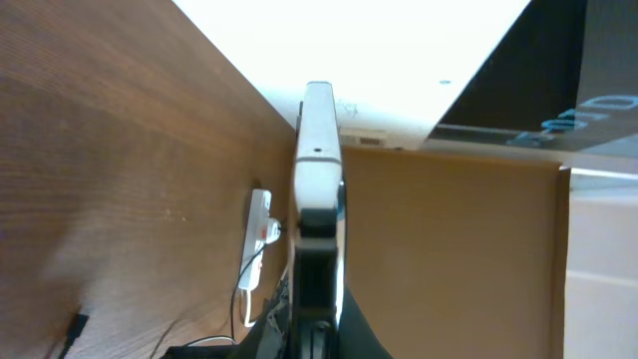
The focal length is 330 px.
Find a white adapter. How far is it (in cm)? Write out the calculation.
Position in the image: (262, 228)
Endpoints: (253, 289), (269, 192)
Size in pixels = sqrt((269 - 253)**2 + (289 - 192)**2) = 98 px
Actual size ~ 20.5 cm
Distance from the camera = focal length * actual size / size in pixels = 330 * 20.5 / 98 = 69.0 cm
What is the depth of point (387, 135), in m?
0.87
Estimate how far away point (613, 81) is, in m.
0.56
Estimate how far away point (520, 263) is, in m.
0.91
